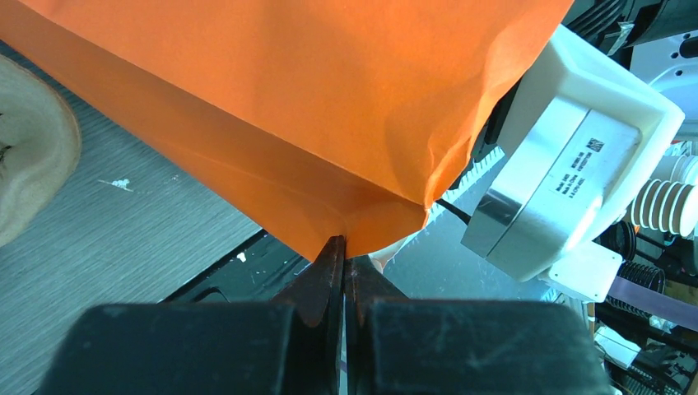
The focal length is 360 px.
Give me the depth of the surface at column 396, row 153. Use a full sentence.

In this image, the depth of the surface at column 396, row 153 is roughly 10.6 cm.

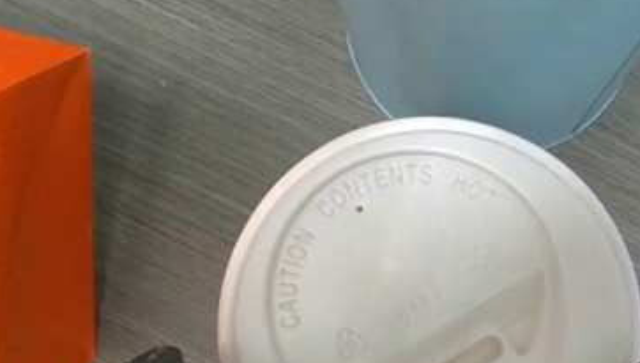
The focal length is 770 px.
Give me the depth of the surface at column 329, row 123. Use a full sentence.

In this image, the depth of the surface at column 329, row 123 is roughly 28.3 cm.

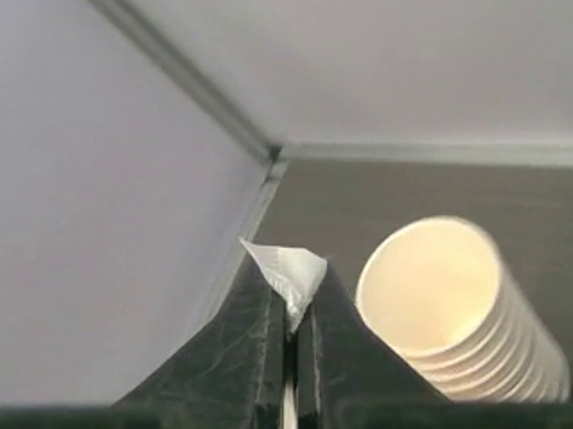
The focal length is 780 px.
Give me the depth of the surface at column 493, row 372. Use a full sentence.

In this image, the depth of the surface at column 493, row 372 is roughly 45.2 cm.

